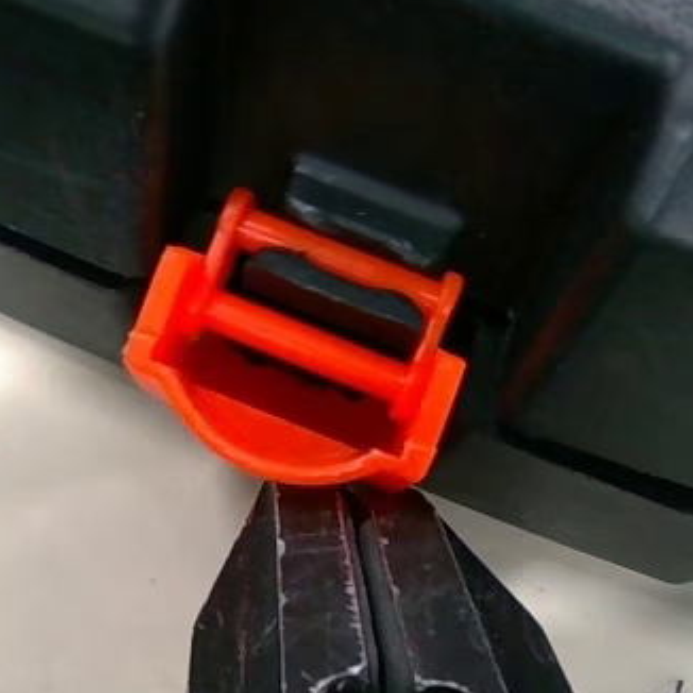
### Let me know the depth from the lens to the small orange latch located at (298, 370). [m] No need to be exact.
0.08

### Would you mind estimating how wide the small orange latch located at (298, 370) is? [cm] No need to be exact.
3

